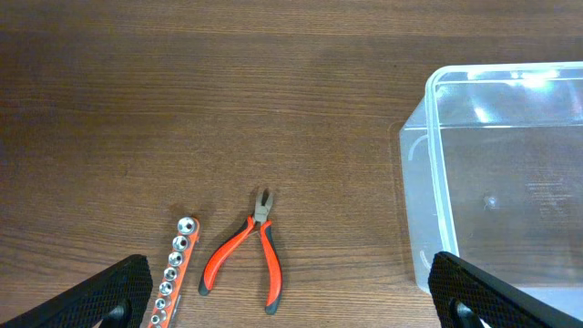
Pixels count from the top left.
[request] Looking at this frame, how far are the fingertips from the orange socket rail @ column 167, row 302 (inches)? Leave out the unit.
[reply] 8.4
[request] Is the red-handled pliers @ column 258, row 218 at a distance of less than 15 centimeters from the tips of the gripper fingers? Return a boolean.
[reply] false
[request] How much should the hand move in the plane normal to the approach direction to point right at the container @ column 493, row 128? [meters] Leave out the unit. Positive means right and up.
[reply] (+0.215, -0.031)
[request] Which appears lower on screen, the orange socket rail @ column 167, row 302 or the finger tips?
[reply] the orange socket rail @ column 167, row 302
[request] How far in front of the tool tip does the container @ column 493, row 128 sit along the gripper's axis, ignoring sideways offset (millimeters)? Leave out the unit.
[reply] 228
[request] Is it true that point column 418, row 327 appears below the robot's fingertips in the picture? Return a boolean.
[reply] true
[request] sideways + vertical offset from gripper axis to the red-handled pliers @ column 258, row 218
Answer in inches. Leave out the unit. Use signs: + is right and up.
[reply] (-1.3, -3.8)
